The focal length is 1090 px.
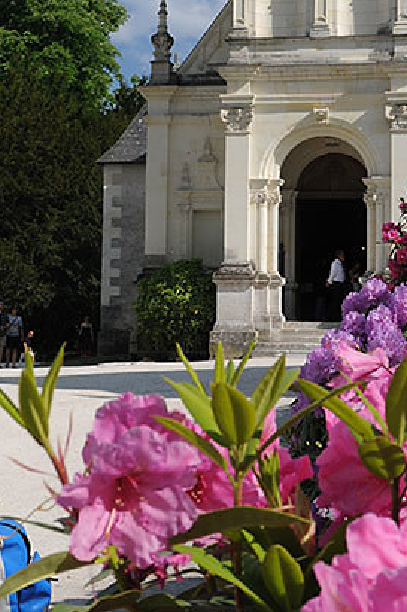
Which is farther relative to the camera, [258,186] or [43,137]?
[43,137]

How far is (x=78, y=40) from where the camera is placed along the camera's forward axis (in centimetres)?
3986

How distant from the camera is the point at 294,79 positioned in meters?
24.9

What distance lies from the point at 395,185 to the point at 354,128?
1688 mm

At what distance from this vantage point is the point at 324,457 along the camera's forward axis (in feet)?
4.04

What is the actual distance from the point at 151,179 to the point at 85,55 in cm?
1511

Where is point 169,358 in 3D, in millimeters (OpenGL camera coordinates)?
(-790, -1182, -25370)

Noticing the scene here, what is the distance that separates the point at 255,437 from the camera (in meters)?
1.18

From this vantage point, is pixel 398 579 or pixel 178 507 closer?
pixel 398 579

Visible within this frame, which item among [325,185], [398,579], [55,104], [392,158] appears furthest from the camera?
[55,104]

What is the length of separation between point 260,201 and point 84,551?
24005 mm

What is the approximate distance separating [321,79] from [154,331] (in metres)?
6.96

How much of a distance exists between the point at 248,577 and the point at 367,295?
3.76 meters

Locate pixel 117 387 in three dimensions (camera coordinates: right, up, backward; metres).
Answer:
(-1.31, -1.23, -16.74)

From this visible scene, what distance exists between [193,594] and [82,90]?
39784 mm

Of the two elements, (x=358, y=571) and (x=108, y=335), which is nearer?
(x=358, y=571)

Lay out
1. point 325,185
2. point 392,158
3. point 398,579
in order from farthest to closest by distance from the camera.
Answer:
point 325,185
point 392,158
point 398,579

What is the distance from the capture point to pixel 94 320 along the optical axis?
34150 mm

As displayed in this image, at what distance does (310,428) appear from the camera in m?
4.40

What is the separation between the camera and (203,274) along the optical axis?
25731mm

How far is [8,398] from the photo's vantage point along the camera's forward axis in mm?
1136

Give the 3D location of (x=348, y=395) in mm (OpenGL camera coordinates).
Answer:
(193, -118, -1468)

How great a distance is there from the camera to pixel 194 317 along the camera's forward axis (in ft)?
81.6
